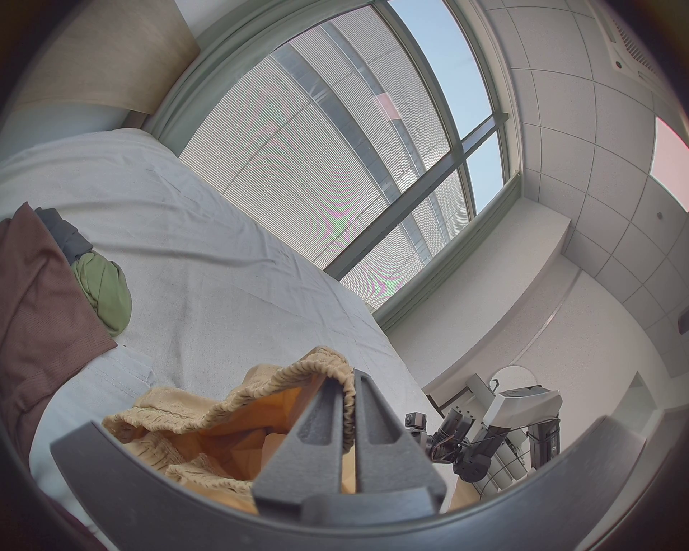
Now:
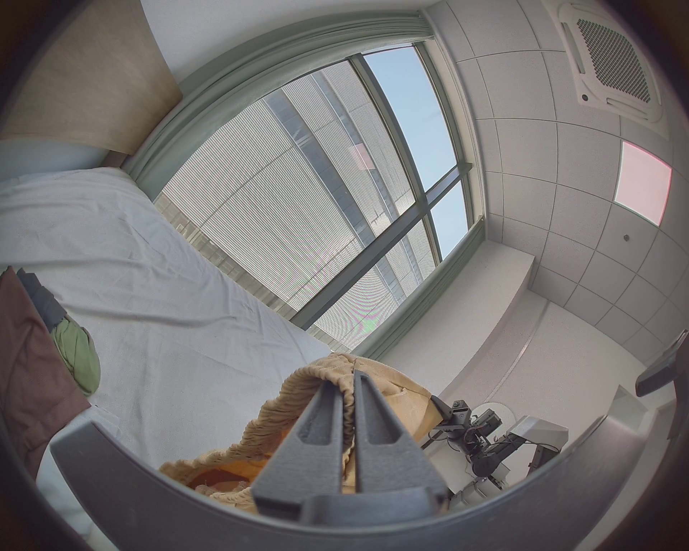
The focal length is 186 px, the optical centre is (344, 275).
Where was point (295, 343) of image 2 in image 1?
[332, 291]
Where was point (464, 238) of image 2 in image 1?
[499, 194]
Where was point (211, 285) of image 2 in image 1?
[247, 231]
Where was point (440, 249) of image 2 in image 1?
[475, 203]
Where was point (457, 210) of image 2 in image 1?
[493, 163]
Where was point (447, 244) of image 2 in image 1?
[482, 198]
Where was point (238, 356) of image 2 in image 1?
[281, 296]
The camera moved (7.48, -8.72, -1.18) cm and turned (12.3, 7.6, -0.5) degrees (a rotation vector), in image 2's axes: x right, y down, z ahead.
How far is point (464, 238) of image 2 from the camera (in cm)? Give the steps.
In image 1: (499, 194)
Lens distortion: too large to triangulate
Estimated depth ≈ 212.8 cm
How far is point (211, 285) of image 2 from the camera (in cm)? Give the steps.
In image 1: (247, 231)
Lens distortion: too large to triangulate
Estimated depth ≈ 75.5 cm
